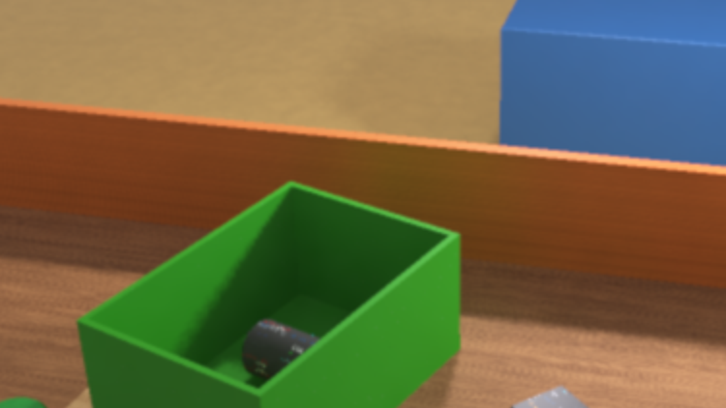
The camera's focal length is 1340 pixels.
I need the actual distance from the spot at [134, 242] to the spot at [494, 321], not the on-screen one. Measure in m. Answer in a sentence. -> I get 0.56 metres.
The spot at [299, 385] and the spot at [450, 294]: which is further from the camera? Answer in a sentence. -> The spot at [450, 294] is the more distant one.
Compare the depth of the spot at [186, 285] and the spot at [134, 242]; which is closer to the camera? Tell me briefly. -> The spot at [186, 285], I think.
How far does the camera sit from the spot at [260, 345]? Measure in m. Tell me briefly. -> About 1.62 metres.
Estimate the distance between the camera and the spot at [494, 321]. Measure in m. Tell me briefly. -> Around 1.75 metres.
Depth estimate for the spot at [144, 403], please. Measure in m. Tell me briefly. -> 1.48 metres from the camera.
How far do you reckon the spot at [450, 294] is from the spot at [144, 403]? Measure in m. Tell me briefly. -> About 0.40 metres, straight-line.
